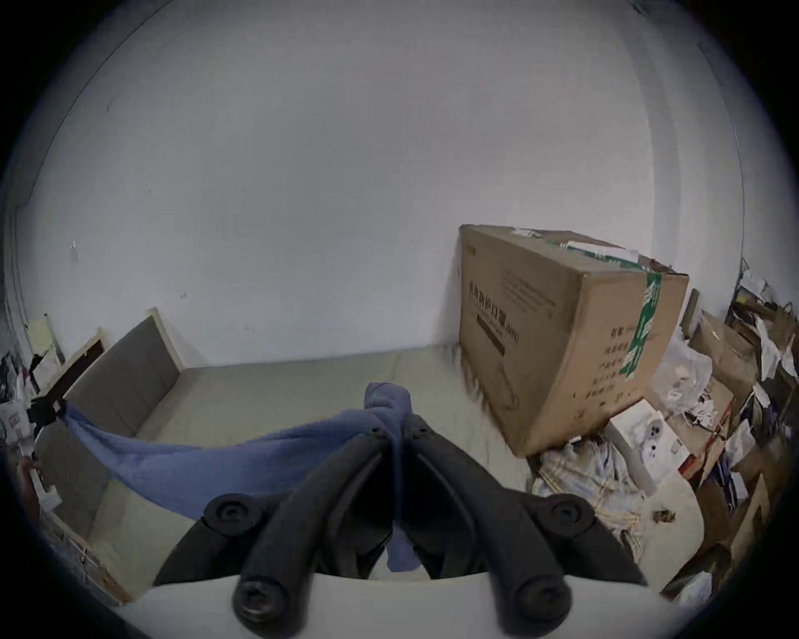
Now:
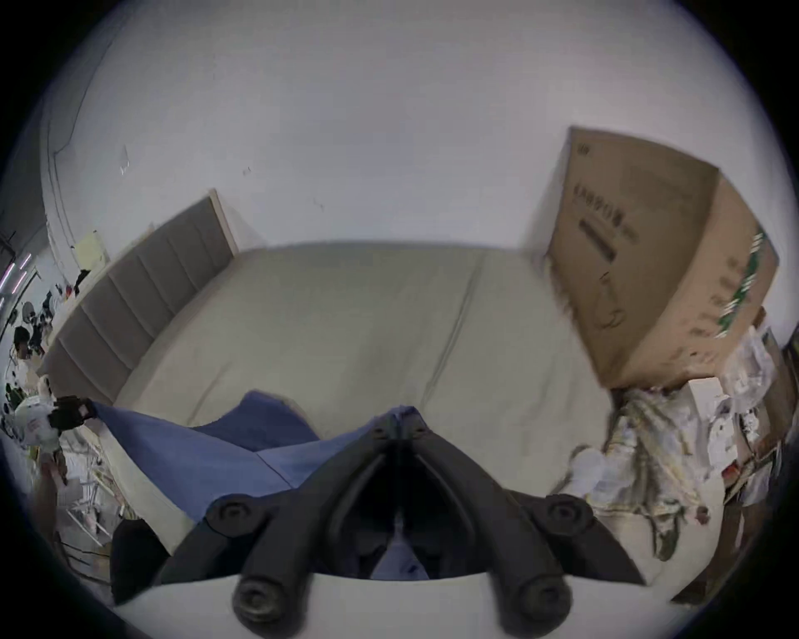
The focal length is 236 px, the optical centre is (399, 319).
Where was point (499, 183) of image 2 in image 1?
[404, 293]
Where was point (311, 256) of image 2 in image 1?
[251, 377]
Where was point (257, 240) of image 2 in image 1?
[200, 359]
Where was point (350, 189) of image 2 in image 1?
[276, 314]
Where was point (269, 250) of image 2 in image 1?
[212, 369]
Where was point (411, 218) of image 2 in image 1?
[332, 335]
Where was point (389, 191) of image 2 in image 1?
[310, 314]
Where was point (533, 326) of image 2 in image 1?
[446, 421]
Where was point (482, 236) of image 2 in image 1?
[397, 340]
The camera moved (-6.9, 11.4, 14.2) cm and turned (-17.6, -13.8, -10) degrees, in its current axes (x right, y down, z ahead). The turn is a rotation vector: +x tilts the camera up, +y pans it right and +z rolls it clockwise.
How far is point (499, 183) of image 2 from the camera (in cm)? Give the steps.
Match in image 1: (404, 293)
Lens distortion: too large to triangulate
Depth ~ 67.1 cm
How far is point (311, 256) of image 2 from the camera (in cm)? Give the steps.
Match in image 1: (251, 377)
Lens distortion: too large to triangulate
Depth ~ 87.6 cm
